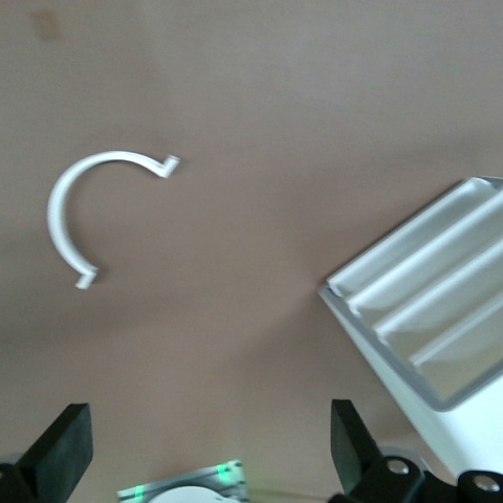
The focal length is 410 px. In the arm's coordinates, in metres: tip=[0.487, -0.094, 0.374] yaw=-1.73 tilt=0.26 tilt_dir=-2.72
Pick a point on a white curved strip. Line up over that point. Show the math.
White curved strip: at (58, 225)
Where the gripper would land: (188, 218)
Gap right in the picture ≈ -0.153 m
Gap up in the picture ≈ 0.003 m
Picture right, in the arm's axes = (cos(yaw), sin(yaw)) = (cos(-1.73), sin(-1.73)) = (-0.159, -0.987)
Picture up, in the arm's axes = (-sin(yaw), cos(yaw)) = (0.987, -0.159)
Move = gap right · picture right + gap up · picture up = -0.153 · (-0.159, -0.987) + 0.003 · (0.987, -0.159) = (0.027, 0.151) m
Goal = tip + move = (0.487, -0.094) + (0.027, 0.151) = (0.514, 0.057) m
Length of the move = √(0.027² + 0.151²) = 0.153 m
Already lined up (within 0.02 m)? 0.153 ≥ 0.02, so no
